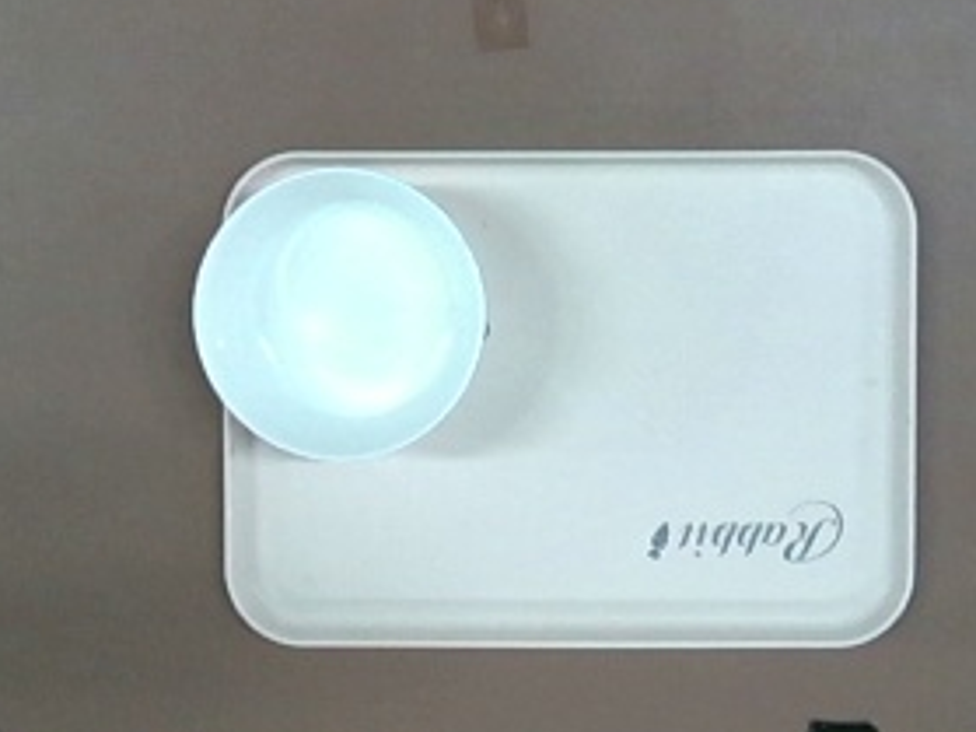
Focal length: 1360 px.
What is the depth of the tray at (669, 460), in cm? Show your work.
Physical span: about 21.9 cm
Edges: (570, 155), (570, 646)
Span in pixels = 646 - 155 = 491 px
Depth = focal length * physical span / span in pixels = 1360 * 21.9 / 491 = 60.7 cm
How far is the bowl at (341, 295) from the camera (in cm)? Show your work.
Physical span: about 12.0 cm
Edges: (194, 313), (484, 313)
Span in pixels = 484 - 194 = 290 px
Depth = focal length * physical span / span in pixels = 1360 * 12.0 / 290 = 56.3 cm
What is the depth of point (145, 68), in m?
0.608
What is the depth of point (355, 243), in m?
0.586
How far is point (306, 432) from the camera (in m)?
0.572
